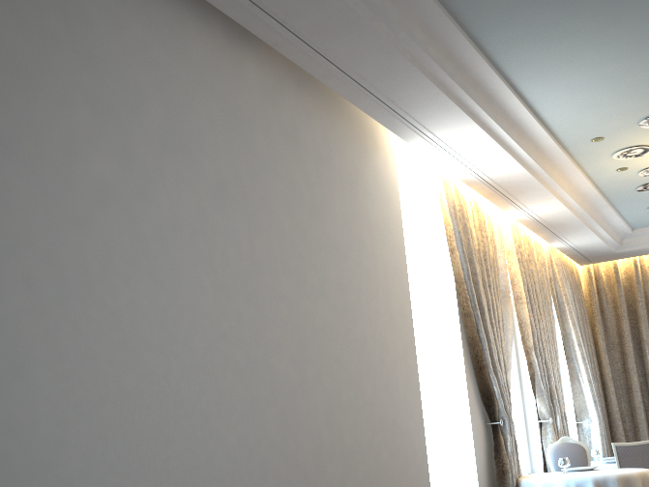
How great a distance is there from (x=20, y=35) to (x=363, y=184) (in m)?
3.94

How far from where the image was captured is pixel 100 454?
402 cm

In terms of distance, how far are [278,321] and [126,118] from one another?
5.91ft

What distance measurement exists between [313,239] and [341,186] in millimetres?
816

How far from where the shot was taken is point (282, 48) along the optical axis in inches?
237

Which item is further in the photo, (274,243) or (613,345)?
(613,345)

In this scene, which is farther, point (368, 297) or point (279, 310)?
point (368, 297)

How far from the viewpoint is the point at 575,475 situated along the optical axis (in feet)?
29.3

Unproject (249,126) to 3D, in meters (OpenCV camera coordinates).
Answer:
(-0.52, -0.81, 5.93)

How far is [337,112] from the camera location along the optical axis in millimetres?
7342

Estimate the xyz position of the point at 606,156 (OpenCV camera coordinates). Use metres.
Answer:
(3.20, -0.99, 9.97)

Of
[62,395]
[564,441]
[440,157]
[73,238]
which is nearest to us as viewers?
[62,395]

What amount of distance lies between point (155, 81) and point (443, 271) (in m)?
5.14

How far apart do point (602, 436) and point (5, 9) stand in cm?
1163

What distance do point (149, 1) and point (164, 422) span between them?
2.48m

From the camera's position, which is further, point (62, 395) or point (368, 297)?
point (368, 297)

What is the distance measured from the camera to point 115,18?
15.7 feet

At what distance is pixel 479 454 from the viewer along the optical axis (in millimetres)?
9078

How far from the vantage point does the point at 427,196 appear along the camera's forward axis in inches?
382

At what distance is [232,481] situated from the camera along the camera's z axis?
195 inches

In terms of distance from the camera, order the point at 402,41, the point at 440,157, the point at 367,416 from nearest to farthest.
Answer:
the point at 402,41 < the point at 367,416 < the point at 440,157

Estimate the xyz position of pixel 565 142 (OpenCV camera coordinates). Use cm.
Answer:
(256, -107, 937)

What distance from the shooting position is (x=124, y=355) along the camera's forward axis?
14.2ft
